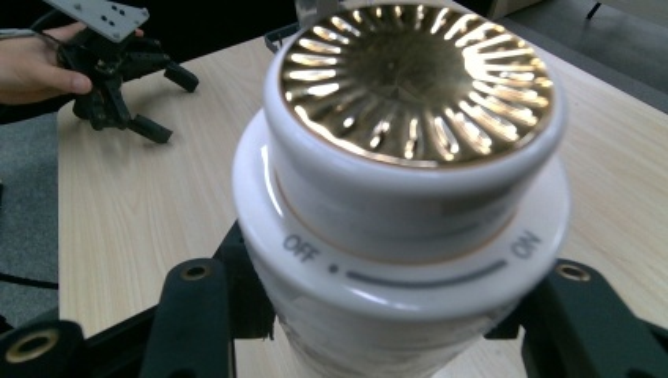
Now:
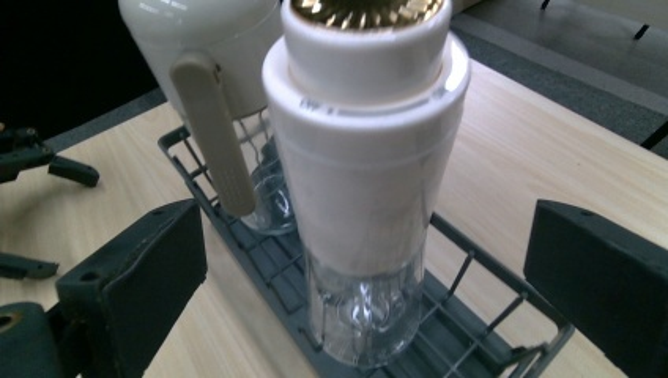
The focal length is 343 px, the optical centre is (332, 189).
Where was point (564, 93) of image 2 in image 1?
hidden
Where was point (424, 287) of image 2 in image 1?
hidden
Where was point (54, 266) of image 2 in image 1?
[168, 133]
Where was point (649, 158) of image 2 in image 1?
[637, 105]
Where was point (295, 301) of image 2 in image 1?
hidden
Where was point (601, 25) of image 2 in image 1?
[647, 38]
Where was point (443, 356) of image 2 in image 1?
hidden
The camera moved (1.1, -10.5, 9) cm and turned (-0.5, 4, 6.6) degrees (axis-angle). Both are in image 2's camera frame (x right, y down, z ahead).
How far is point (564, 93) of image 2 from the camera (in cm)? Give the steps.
Match in image 1: hidden, so can't triangulate
Depth ≈ 121.8 cm
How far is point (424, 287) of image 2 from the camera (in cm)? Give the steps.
Match in image 1: hidden, so can't triangulate
Depth ≈ 21.1 cm
